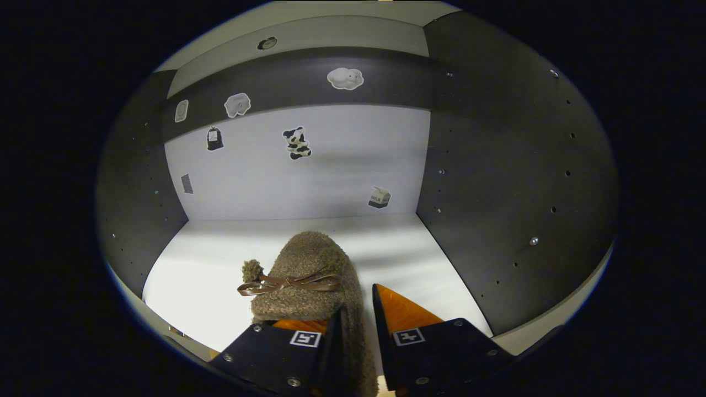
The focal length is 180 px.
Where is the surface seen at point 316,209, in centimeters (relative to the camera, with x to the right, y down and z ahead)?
(-6.9, 1.4, 32.1)

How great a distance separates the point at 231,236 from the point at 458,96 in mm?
447

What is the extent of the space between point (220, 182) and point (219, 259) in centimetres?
15.6

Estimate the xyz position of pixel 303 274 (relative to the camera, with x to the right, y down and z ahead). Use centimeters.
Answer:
(-3.7, 6.0, 11.5)

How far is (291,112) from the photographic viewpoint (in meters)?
0.215

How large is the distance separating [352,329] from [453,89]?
31.0 centimetres

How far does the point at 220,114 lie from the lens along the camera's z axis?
18.6 cm

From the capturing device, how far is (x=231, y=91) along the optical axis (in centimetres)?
16.8

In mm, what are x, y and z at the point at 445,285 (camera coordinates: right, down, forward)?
(121, 125, 186)

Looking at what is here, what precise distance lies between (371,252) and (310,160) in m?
0.187

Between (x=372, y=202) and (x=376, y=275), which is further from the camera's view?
(x=372, y=202)

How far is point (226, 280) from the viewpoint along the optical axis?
17.8cm

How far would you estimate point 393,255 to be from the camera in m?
0.250

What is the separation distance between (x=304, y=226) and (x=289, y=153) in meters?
0.150

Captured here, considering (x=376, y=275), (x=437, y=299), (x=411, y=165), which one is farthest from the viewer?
(x=411, y=165)

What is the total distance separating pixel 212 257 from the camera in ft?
0.697

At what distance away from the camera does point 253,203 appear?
293 millimetres

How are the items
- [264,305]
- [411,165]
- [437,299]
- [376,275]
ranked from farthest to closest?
[411,165] → [376,275] → [437,299] → [264,305]

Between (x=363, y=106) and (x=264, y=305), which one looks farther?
(x=363, y=106)

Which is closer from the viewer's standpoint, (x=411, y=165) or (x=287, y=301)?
(x=287, y=301)

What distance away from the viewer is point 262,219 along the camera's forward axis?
316mm

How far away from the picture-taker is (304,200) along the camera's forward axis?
1.006 ft

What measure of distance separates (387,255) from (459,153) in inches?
7.67
